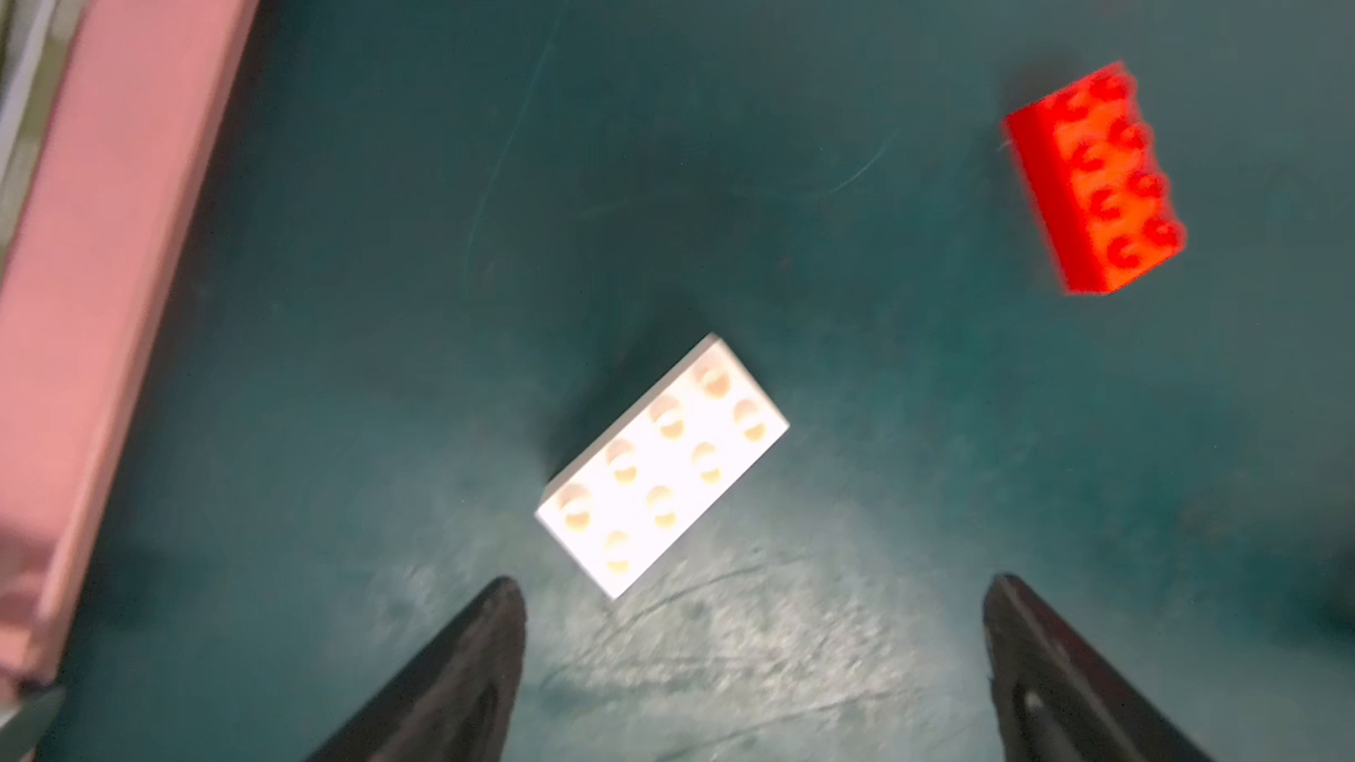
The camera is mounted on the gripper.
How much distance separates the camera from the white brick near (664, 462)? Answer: The white brick near (664, 462) sits 5.9 in from the camera.
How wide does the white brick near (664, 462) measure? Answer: Measured across, the white brick near (664, 462) comes to 1.3 in.
